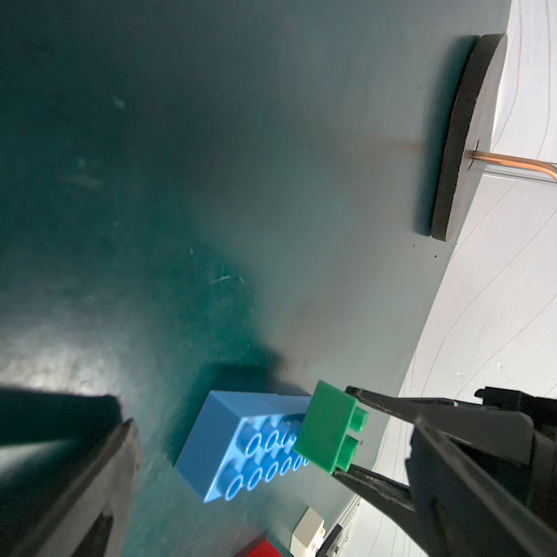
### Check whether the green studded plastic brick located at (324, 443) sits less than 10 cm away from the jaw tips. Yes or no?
yes

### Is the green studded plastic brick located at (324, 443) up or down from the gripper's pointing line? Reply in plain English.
To aim directly at the green studded plastic brick located at (324, 443), the end effector must shift, in its own frame, down.

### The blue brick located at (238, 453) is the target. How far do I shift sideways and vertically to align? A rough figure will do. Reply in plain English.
Move 1 cm left and 3 cm down to align with the blue brick located at (238, 453).

